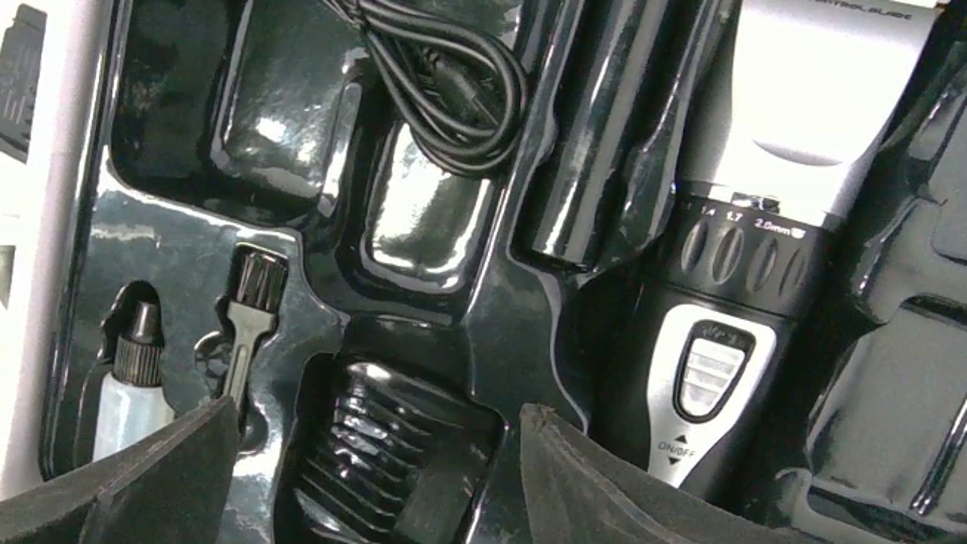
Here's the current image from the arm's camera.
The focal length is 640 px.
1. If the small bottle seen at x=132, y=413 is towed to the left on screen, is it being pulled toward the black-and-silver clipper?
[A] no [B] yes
A
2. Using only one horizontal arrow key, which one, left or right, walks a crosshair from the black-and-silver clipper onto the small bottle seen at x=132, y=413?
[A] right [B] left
B
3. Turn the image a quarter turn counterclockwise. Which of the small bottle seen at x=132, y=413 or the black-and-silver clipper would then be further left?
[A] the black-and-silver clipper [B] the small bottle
A
